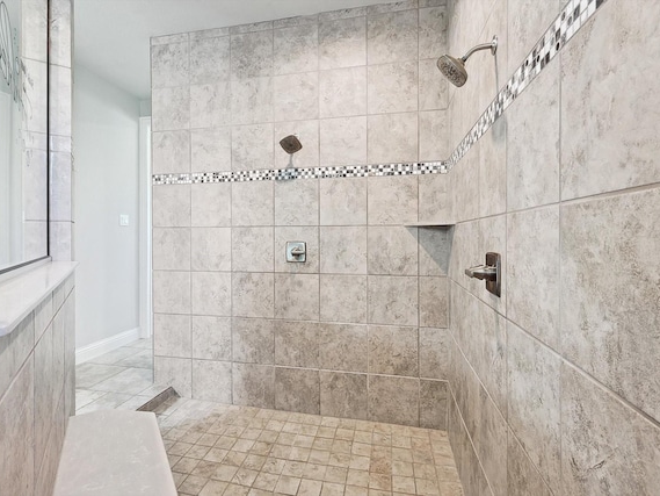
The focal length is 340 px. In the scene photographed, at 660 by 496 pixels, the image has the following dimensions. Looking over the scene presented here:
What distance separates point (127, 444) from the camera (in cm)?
110

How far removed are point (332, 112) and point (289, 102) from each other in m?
0.32

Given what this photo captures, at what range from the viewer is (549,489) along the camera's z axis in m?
0.77

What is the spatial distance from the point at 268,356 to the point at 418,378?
40.5 inches

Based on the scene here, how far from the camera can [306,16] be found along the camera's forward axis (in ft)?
7.56

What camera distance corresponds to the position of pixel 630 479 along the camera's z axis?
53 cm

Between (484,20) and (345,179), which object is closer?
(484,20)

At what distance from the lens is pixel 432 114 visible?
218 centimetres

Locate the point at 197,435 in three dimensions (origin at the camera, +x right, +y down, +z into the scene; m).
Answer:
(-0.81, 1.15, 2.06)

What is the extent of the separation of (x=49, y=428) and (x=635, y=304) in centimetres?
146

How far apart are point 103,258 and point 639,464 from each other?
3846mm

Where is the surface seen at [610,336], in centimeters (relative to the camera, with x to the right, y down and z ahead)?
(47, 15, 58)

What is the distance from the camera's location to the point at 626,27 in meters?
0.55

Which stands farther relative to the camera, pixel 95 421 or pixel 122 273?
pixel 122 273

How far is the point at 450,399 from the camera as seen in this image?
6.76ft

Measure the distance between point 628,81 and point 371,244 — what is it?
1.74m

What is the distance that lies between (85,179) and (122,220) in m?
0.56

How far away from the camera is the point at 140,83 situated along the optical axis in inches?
132

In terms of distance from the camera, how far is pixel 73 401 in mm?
1654

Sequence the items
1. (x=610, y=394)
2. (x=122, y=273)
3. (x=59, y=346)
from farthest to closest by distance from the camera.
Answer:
(x=122, y=273) → (x=59, y=346) → (x=610, y=394)

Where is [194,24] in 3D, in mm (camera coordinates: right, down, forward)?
(-974, -1594, 2404)

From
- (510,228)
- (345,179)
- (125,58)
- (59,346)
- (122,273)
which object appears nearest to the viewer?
(510,228)

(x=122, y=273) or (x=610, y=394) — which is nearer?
(x=610, y=394)
